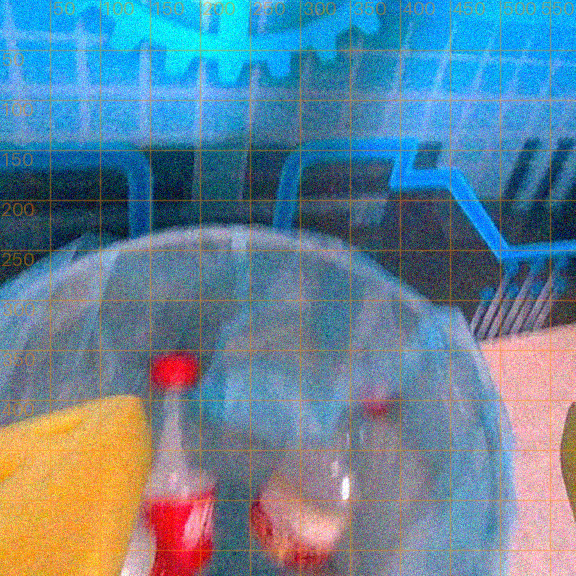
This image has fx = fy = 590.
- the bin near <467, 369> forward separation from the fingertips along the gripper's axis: 19cm
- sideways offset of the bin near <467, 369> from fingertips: 6cm right
